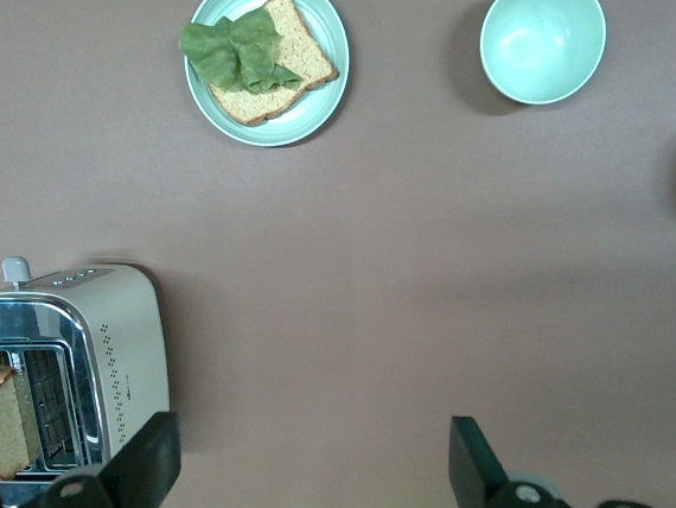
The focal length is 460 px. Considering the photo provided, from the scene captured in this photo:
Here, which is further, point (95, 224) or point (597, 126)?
point (95, 224)

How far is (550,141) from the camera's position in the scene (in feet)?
1.88

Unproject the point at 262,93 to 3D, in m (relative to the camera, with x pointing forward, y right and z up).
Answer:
(0.562, -0.091, 0.194)

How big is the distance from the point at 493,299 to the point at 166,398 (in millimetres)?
471

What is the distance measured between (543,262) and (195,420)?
539 millimetres

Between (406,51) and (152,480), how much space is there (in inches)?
21.79

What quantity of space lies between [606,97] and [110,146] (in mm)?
630

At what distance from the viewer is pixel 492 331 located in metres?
0.62

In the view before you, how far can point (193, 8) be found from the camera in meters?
0.57

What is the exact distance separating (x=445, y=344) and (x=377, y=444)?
17.9cm

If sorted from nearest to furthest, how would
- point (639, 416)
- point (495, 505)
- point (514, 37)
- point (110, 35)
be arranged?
point (495, 505) → point (514, 37) → point (110, 35) → point (639, 416)

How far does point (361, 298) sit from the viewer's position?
62.1cm

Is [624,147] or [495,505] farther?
[624,147]

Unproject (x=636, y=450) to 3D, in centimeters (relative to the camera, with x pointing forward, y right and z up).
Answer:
(63.2, 42.3, -27.8)

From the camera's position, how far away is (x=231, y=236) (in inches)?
24.38

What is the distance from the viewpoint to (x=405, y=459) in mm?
658

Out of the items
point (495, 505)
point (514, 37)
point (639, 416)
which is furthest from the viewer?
point (639, 416)

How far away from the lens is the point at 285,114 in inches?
22.88

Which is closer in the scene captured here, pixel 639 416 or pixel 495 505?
pixel 495 505

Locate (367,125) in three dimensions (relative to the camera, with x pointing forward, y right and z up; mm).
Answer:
(584, 37, 162)

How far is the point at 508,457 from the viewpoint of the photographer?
64.6 cm

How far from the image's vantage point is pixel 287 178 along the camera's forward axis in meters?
0.60

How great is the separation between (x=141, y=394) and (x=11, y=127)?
0.39 metres
